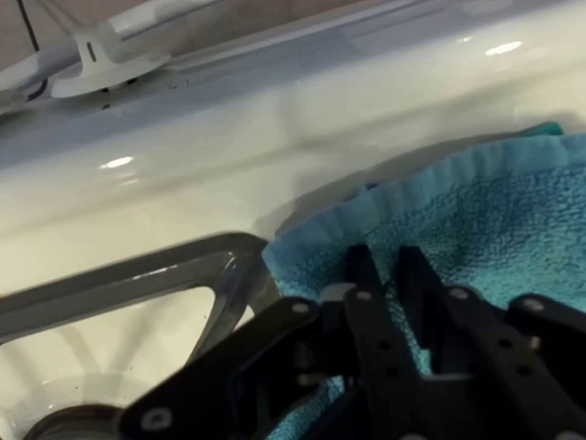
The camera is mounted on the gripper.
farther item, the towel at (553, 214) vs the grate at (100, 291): grate
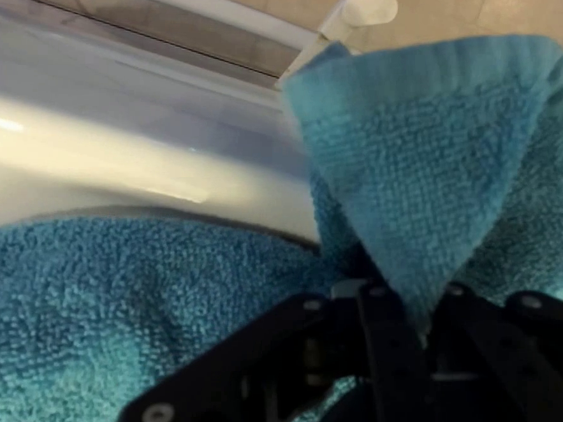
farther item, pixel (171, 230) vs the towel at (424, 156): pixel (171, 230)
